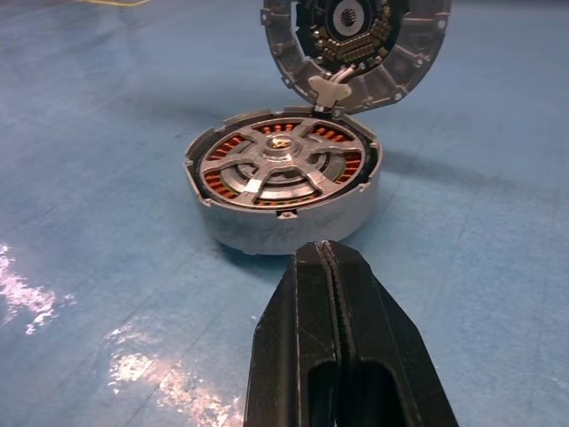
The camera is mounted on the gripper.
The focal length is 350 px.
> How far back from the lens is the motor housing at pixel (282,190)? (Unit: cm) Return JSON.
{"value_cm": 15.9}
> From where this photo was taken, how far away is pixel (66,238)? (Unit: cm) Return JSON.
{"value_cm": 19.4}
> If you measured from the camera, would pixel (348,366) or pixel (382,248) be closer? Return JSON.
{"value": "pixel (348,366)"}
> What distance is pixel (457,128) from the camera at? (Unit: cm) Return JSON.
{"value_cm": 23.8}
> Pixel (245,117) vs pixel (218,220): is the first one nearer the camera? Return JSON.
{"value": false}
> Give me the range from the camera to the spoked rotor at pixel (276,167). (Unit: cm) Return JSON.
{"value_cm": 16.6}
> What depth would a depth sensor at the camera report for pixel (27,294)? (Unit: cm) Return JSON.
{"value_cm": 16.8}
